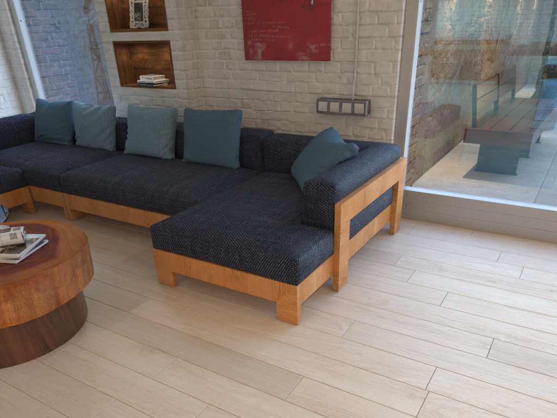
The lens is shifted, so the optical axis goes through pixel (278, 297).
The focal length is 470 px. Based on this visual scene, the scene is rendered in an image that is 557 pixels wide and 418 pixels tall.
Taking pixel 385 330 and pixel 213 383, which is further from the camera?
pixel 385 330

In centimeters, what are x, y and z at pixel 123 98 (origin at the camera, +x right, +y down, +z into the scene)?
(-146, -187, 445)

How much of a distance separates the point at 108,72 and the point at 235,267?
9.81 feet

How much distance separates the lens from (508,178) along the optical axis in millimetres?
3276

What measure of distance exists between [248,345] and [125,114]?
3214mm

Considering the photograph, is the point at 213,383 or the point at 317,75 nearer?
the point at 213,383

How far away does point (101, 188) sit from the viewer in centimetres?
352

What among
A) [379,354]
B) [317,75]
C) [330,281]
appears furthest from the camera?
[317,75]

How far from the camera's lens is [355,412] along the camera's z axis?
194cm

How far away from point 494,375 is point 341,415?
74 cm

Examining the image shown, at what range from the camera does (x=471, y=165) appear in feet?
11.0

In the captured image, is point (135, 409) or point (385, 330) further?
point (385, 330)

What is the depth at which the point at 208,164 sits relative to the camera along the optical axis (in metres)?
3.67

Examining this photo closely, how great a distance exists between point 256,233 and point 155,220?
1.17 metres

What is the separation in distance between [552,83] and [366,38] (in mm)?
1219

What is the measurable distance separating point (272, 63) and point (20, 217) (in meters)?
2.46

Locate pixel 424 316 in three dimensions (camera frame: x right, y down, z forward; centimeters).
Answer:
(78, 10, 253)

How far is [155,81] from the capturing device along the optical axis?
4129 mm

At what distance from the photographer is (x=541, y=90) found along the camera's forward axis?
2.95 meters

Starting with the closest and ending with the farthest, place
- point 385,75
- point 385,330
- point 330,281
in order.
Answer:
point 385,330 → point 330,281 → point 385,75

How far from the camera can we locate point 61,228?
2.60m

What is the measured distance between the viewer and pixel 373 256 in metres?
3.18

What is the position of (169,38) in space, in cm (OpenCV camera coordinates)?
(-89, -212, 388)
